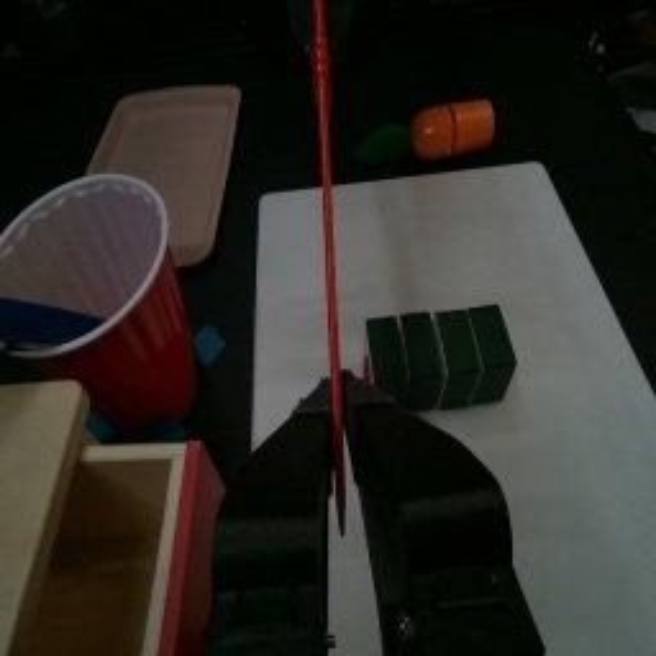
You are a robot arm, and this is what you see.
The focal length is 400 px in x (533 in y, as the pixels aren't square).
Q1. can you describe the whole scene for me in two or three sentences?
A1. a black gripper holds a thin red object over a white board on a dark surface, with a green block split into four slices on the board. to the left are a pale pinkish tray, a red cup with a blue item inside, and a wooden box with an open drawer. an orange toy with a green end lies beyond the board, and the lighting is pretty dim.

Q2. Give me the range from the camera to the spot at (375, 147). Use mm. Answer in JSON.
A2. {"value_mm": 435}

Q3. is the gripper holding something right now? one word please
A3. yes

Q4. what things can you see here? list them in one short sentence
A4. there's a red cup with something blue in it, a pinkish tray, a wooden box with a red-fronted drawer, a white board, a sliced green block, an orange toy with a green end, and a thin red object in a black gripper.

Q5. Determine whether the orange toy at (457, 126) is positioned at a distance of less than 300 millimeters from the camera. Answer in JSON.
A5. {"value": false}

